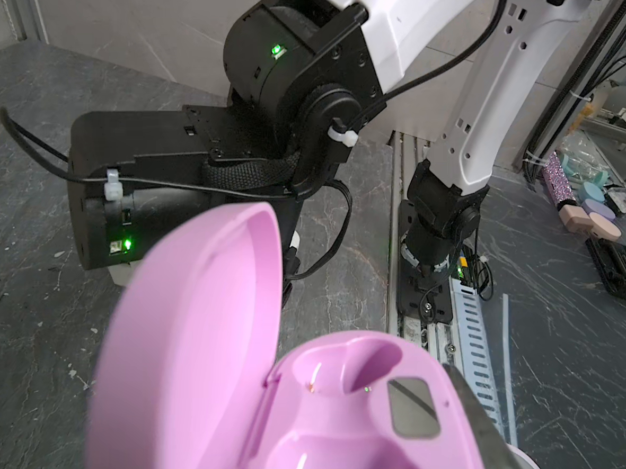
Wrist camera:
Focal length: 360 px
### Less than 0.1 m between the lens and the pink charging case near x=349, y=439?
yep

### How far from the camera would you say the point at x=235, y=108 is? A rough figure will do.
Looks like 0.22 m.

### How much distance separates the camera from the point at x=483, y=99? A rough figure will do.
0.30 m, roughly.

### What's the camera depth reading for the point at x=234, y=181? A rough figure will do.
It's 0.20 m away.

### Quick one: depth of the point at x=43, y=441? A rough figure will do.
Roughly 0.33 m.

